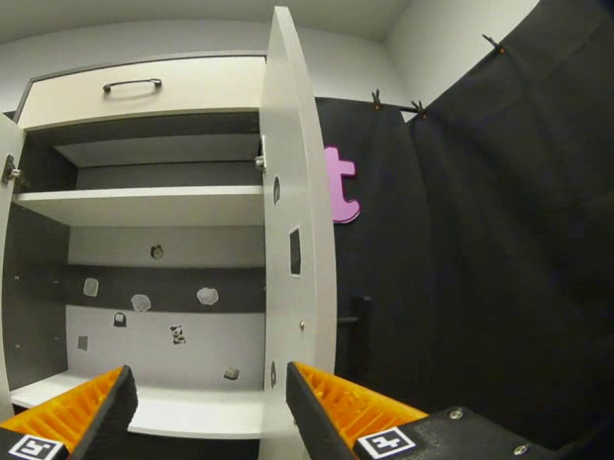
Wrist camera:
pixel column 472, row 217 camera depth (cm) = 93.7
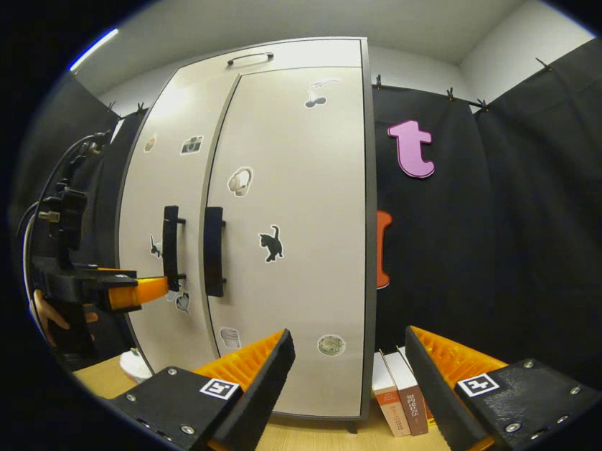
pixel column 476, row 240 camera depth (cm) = 70.0
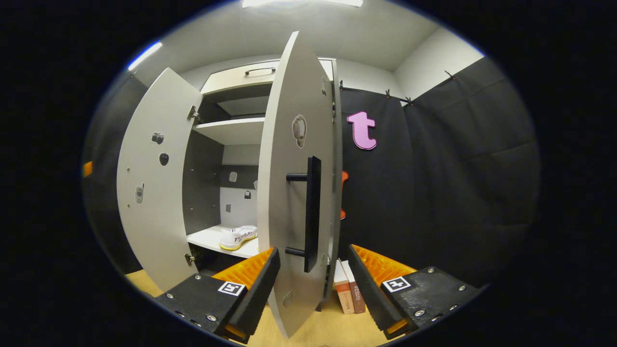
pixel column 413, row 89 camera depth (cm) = 127.1
